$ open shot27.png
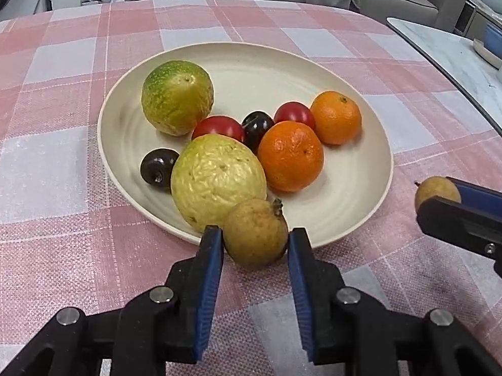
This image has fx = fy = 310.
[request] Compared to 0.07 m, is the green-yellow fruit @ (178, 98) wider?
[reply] No
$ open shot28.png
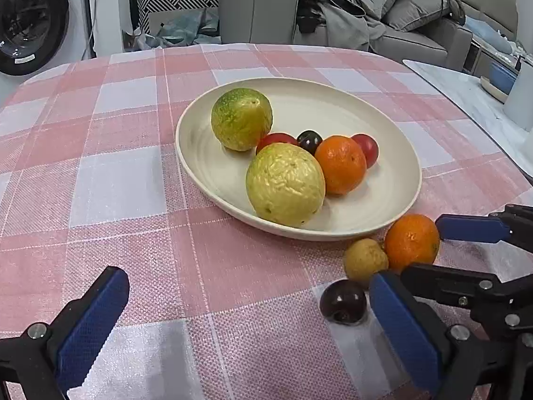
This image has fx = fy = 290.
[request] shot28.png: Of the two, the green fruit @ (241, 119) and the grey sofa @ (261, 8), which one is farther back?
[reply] The grey sofa
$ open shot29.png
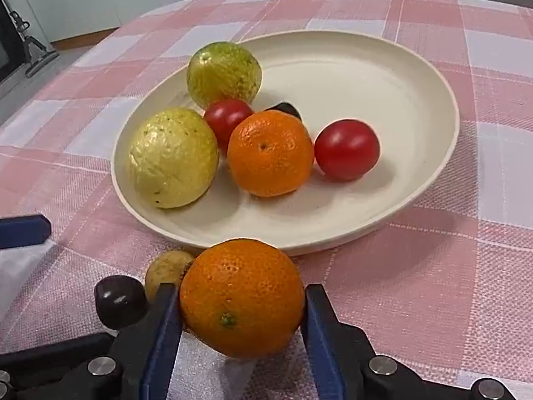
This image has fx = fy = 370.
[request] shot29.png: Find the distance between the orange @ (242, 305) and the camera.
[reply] 0.105 m
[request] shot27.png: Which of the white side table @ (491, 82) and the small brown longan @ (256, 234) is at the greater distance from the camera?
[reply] The white side table
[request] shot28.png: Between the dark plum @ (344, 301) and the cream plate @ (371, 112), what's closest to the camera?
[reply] The dark plum
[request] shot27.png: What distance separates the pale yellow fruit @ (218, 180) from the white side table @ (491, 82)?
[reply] 0.936 m
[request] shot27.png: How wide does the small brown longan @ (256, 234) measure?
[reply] 0.025 m
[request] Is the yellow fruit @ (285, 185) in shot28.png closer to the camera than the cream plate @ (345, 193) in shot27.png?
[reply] Yes
